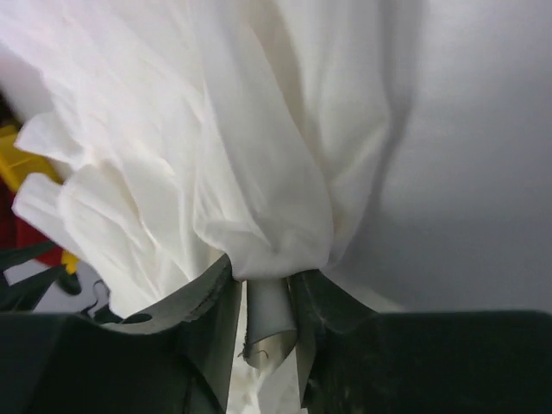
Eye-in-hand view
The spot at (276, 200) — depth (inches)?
4.7
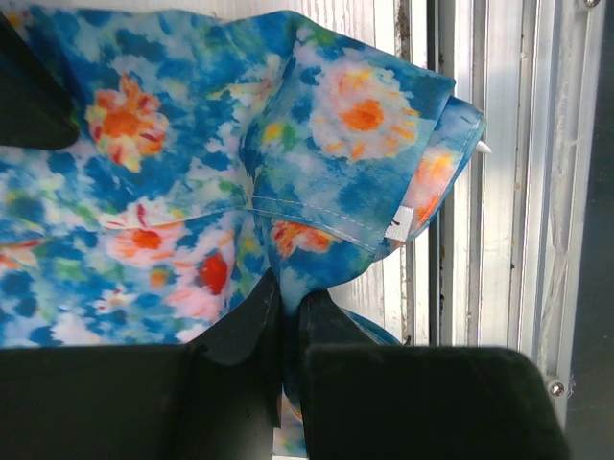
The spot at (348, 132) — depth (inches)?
5.0
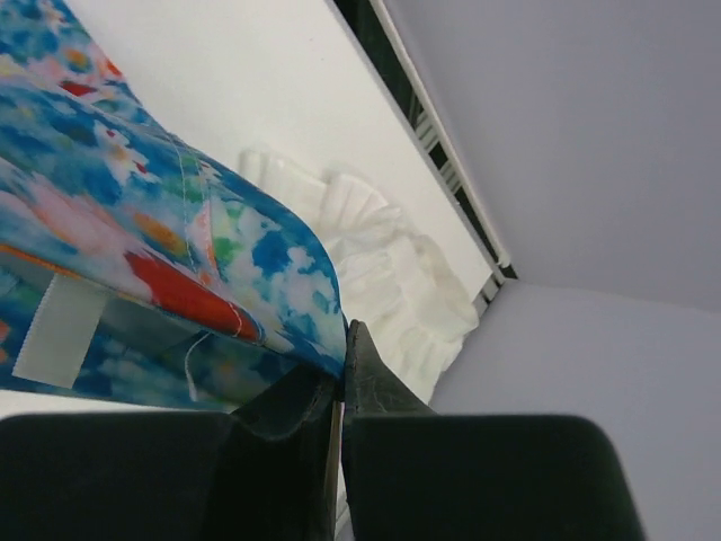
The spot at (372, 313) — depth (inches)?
15.2
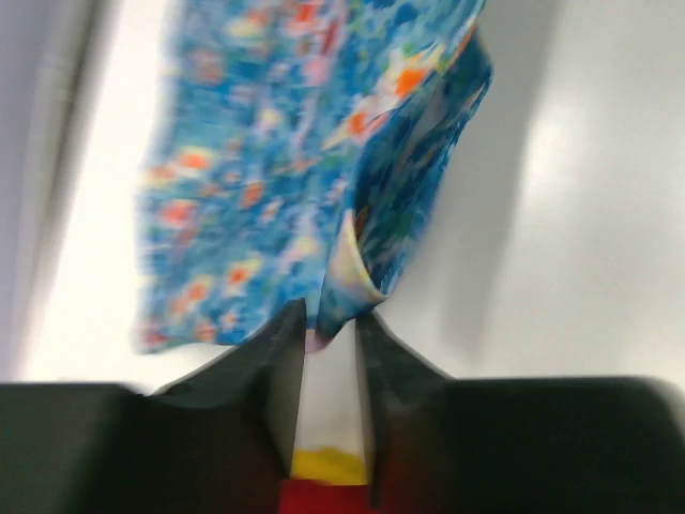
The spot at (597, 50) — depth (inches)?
9.8
